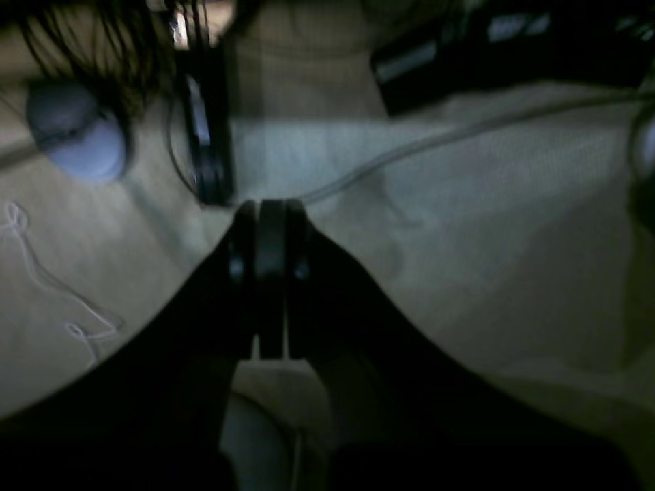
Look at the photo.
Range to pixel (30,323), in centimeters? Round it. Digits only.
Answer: 29
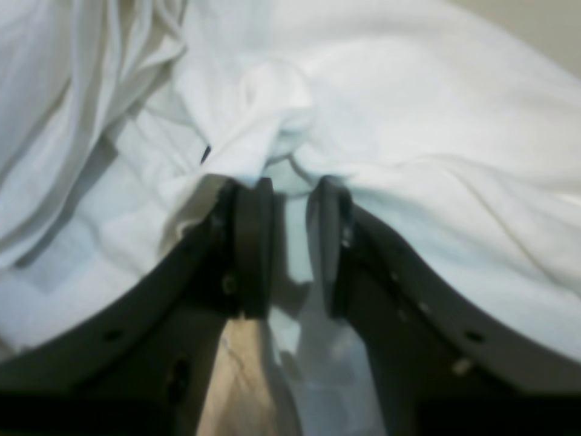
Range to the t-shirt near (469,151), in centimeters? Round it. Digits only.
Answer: 12
